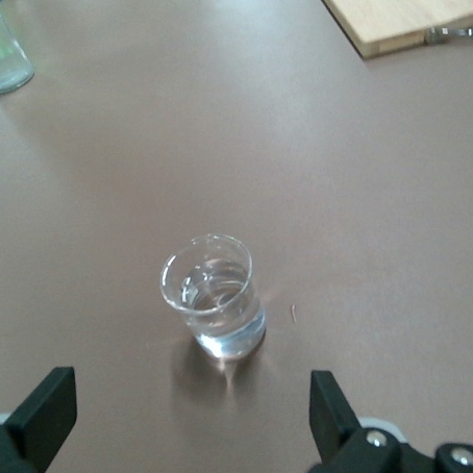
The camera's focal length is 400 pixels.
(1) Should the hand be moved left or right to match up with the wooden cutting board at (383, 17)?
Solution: Right.
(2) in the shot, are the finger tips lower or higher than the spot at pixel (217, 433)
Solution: Higher.
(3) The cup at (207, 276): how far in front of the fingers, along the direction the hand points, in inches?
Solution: 3.6 in.
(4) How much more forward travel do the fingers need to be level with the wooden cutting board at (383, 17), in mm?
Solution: 286 mm.
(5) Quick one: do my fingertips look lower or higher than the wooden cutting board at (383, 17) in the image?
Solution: Lower.
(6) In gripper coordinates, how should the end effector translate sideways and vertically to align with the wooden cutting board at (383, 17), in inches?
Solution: 7.2 in to the right; 10.0 in up.
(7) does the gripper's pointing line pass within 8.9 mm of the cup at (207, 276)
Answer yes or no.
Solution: No.
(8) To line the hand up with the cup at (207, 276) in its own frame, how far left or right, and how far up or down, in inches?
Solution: 0.1 in to the right; 0.8 in up.
